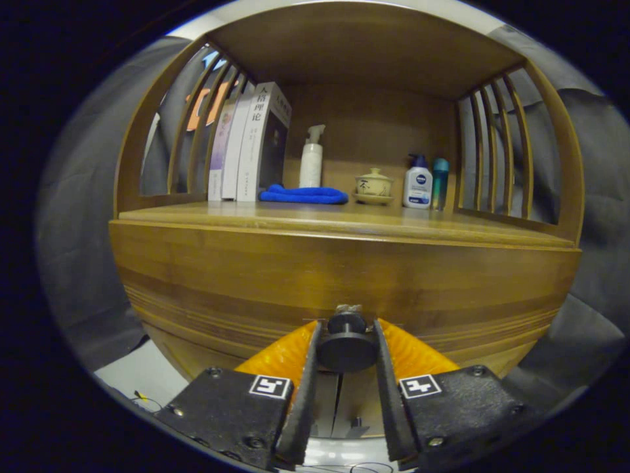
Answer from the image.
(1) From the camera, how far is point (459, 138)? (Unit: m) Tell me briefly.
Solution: From the lens, point (459, 138) is about 0.376 m away.
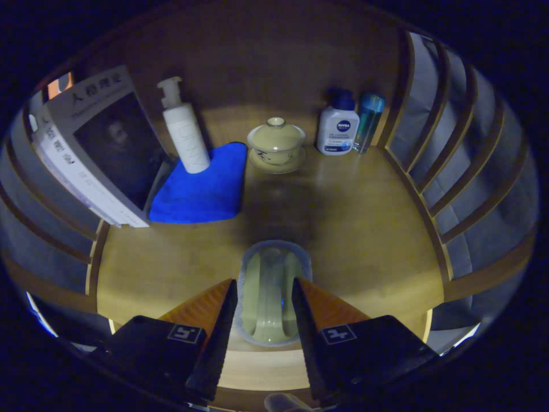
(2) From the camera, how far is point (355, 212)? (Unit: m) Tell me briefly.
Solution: From the lens, point (355, 212) is about 0.240 m away.
